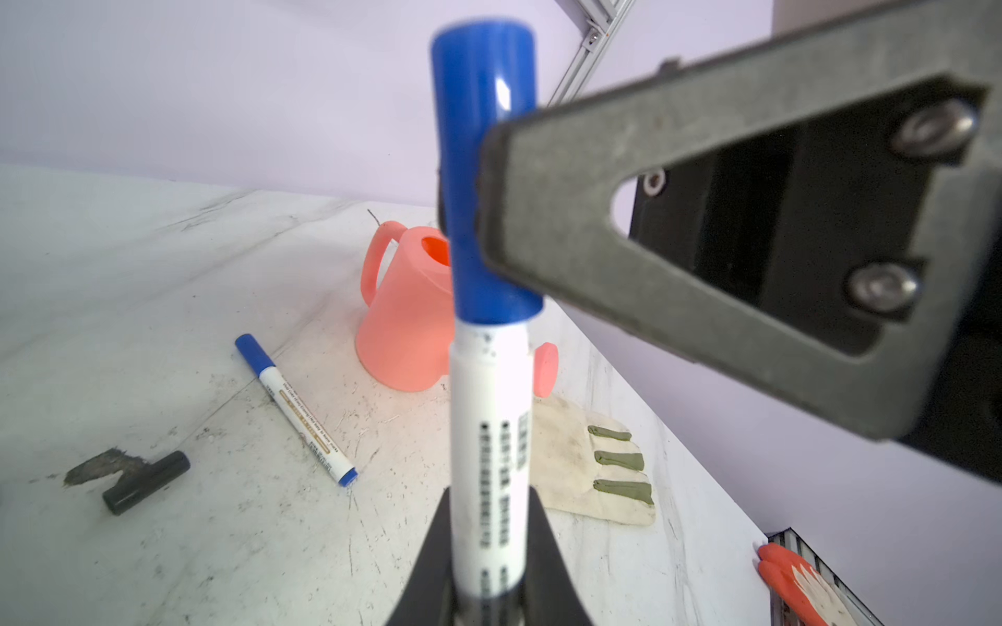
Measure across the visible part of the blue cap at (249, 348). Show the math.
True span ≈ 3.3 cm
Opposite edges: (241, 335), (264, 369)
Apparent span = √((264 - 241)² + (369 - 335)²) = 41 px
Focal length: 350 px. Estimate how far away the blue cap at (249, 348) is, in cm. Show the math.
Depth = focal length × true span / apparent span = 350 × 3.3 / 41 = 28.2 cm
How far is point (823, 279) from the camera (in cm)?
6.0
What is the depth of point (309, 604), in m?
0.204
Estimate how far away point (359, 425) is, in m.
0.293
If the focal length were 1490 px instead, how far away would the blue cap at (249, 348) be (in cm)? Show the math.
Depth = focal length × true span / apparent span = 1490 × 3.3 / 41 = 119.9 cm
